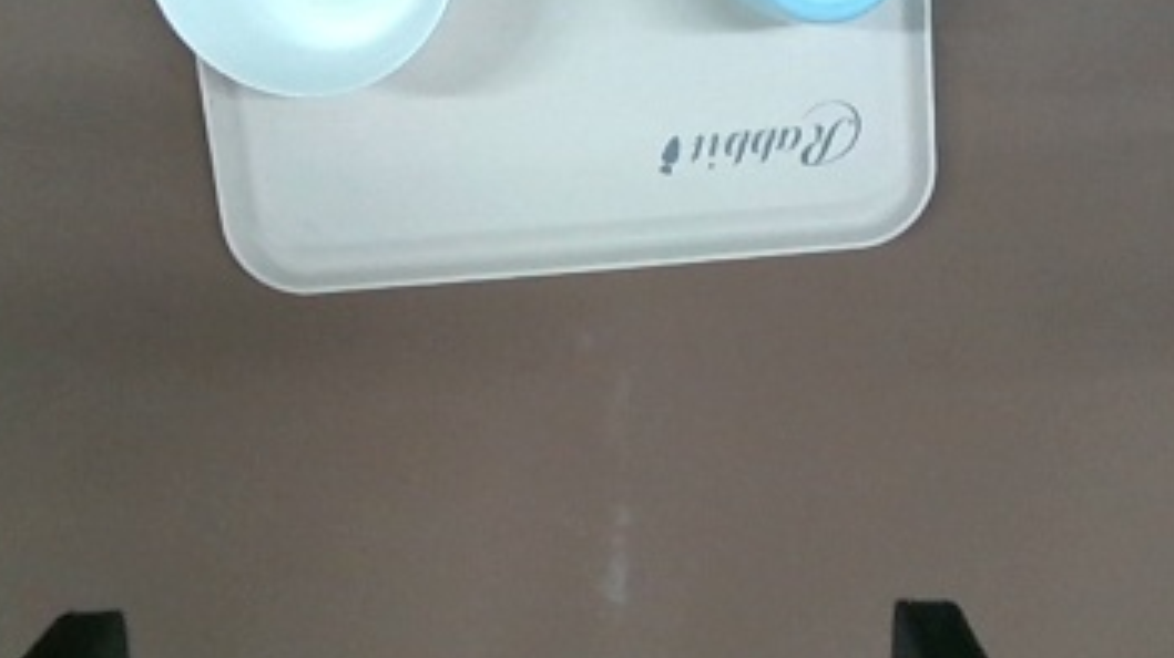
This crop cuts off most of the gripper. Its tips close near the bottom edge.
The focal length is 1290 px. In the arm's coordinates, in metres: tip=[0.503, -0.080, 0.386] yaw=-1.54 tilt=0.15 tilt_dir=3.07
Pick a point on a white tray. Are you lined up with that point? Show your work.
White tray: pixel (600, 117)
Going straight down, the gripper lands at: (588, 71)
Offset right in the picture ≈ 0.005 m
Offset up in the picture ≈ -0.020 m
Picture right, in the arm's axes = (cos(yaw), sin(yaw)) = (cos(-1.54), sin(-1.54)) = (0.031, -1.000)
Picture up, in the arm's axes = (-sin(yaw), cos(yaw)) = (1.000, 0.031)
Move = offset right × picture right + offset up × picture up = 0.005 × (0.031, -1.000) + (-0.020) × (1.000, 0.031) = (-0.020, -0.006) m
Target = tip + move = (0.503, -0.080) + (-0.020, -0.006) = (0.483, -0.086) m
Length of the move = √((-0.020)² + (-0.006)²) = 0.021 m
Lined up (within 0.02 m)? 0.021 ≥ 0.02, so no
